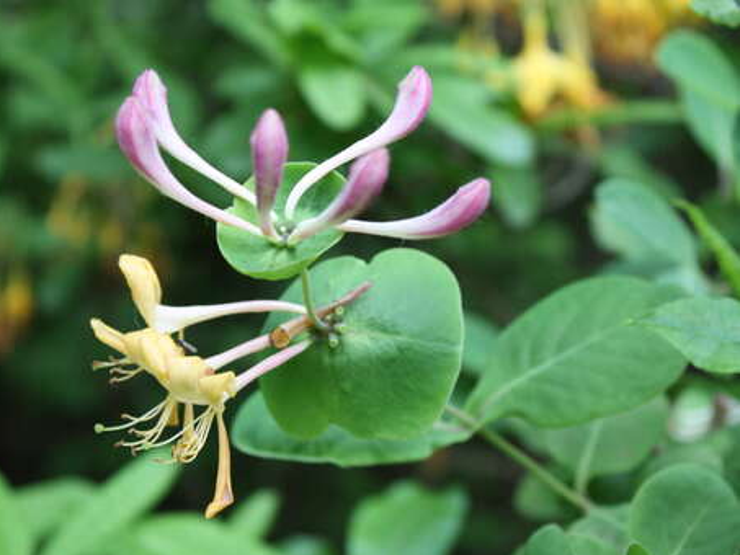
The camera sees the honeysuckle flower near (270, 165) at a depth of 255 millimetres.
The drooping yellow bloom near (173, 379) has a depth from the camera of 265 millimetres.
Measured from the camera, the flower cluster near (275, 227) is 277 millimetres away.
The long floral tube near (381, 136) appears at a camera distance of 275 millimetres.
The vector from the drooping yellow bloom near (173, 379) to the green leaf near (332, 441) has a length of 65 millimetres.
The range from the camera to the blurred green leaf near (575, 355) is 321 millimetres.
The distance from the long floral tube near (381, 136) to the surface at (370, 297) is 35 millimetres.
From where the picture was taken, the green leaf near (332, 441) is about 322 millimetres away.
